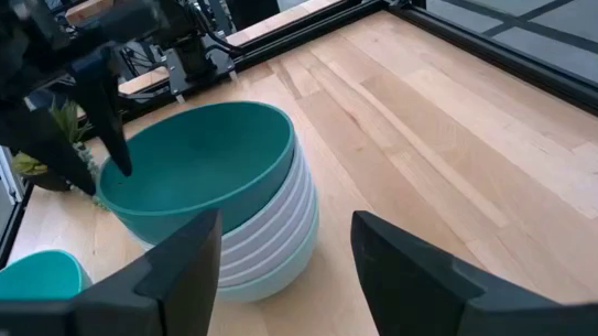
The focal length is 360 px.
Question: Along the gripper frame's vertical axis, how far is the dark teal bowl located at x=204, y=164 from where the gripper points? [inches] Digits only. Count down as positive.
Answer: 2.1

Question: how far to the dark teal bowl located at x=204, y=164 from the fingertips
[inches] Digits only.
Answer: 8.8

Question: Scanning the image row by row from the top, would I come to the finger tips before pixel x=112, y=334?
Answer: yes

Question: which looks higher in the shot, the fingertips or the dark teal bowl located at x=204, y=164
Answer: the dark teal bowl located at x=204, y=164

